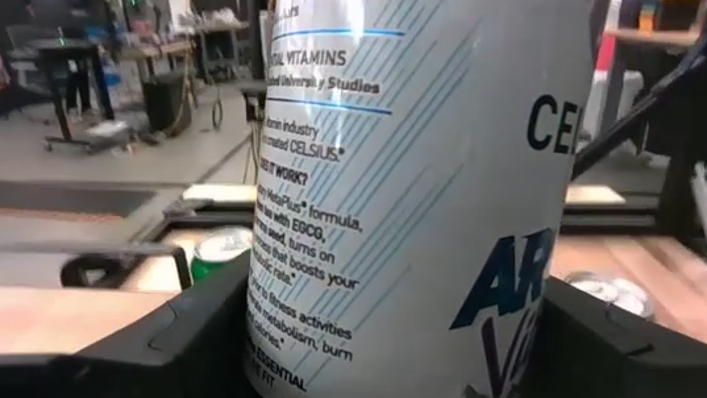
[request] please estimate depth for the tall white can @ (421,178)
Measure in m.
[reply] 0.061 m.
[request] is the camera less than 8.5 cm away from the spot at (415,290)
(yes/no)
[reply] Yes.
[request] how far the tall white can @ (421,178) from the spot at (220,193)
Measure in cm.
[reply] 72.6 cm.
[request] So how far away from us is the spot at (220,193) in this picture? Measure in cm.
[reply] 74.5 cm.
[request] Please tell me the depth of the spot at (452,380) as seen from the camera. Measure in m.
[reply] 0.067 m.
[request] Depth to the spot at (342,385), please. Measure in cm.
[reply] 6.7 cm.
